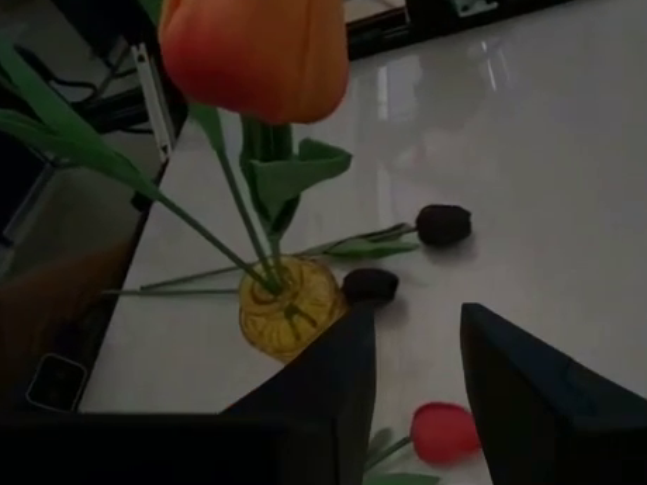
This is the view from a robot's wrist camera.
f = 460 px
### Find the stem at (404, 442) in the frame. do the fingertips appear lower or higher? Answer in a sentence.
In the frame, the fingertips appear higher than the stem at (404, 442).

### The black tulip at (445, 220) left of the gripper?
no

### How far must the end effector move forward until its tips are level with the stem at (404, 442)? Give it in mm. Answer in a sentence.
In the pointing direction, the distance still to close between the jaws and the stem at (404, 442) is 138 millimeters.

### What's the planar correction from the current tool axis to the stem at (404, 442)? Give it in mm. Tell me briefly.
You'd move 6 millimeters to the right and 172 millimeters down.

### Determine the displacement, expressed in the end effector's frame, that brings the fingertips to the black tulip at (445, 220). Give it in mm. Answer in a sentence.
Move 43 millimeters to the right, 58 millimeters down and 259 millimeters forward.

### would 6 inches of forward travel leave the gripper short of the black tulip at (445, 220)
yes

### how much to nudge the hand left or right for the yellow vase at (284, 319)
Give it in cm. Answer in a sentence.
I need to move sideways to line up with the yellow vase at (284, 319), and the move is 7 centimeters to the left.

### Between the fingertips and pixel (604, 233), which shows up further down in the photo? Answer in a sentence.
The fingertips are further down in the photo.

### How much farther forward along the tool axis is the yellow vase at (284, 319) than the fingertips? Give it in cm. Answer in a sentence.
The axial distance from the jaws to the yellow vase at (284, 319) is 15 centimeters.

